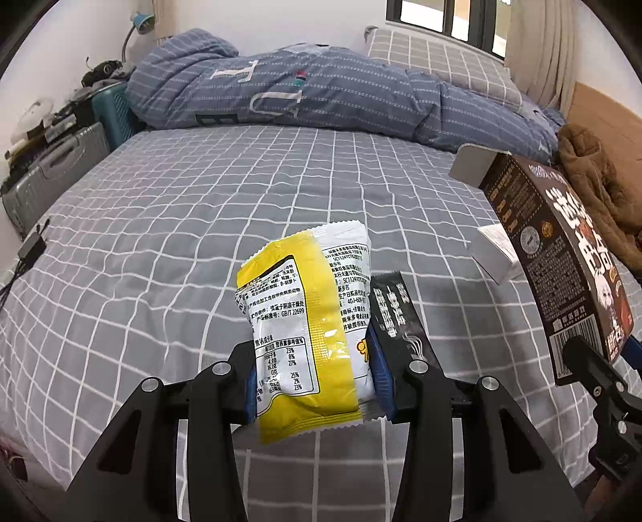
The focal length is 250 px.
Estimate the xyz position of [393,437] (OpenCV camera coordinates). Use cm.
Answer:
(5.5, 12.7, 14.3)

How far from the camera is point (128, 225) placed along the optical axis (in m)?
0.288

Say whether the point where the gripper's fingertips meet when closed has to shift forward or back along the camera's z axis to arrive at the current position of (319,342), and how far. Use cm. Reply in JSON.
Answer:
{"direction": "back", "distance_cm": 4.1}

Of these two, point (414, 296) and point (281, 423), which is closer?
point (281, 423)

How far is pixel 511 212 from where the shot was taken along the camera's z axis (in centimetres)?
12.6

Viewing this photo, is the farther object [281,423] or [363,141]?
[363,141]

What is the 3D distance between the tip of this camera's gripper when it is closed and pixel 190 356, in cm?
11.8

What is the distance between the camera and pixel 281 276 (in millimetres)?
104

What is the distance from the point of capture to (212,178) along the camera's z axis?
1.310 feet

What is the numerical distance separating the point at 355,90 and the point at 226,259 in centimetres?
55.8

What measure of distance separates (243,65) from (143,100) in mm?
388

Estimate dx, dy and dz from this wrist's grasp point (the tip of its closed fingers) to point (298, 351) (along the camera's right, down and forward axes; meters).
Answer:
(-0.007, -0.002, -0.042)

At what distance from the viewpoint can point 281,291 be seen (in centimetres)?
10.0

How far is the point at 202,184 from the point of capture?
38.2cm

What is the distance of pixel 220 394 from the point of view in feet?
0.217

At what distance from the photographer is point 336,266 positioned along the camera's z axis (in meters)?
0.107

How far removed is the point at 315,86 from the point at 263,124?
0.654 feet

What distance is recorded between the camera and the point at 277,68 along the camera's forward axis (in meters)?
0.524

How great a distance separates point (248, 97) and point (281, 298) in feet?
2.315

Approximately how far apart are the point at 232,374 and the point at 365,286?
0.067m

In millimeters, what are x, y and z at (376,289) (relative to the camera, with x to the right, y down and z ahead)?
(56, 25, 234)

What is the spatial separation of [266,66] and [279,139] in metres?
0.254

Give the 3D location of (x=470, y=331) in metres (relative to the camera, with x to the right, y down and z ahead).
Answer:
(0.151, 0.066, 0.206)

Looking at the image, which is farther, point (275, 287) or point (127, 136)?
point (127, 136)

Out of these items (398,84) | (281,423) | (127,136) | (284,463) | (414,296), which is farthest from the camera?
(127,136)

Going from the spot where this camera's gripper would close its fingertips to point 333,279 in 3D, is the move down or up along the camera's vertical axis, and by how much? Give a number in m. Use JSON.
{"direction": "up", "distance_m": 0.029}

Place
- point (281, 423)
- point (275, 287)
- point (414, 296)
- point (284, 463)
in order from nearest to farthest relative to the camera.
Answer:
point (281, 423), point (275, 287), point (284, 463), point (414, 296)
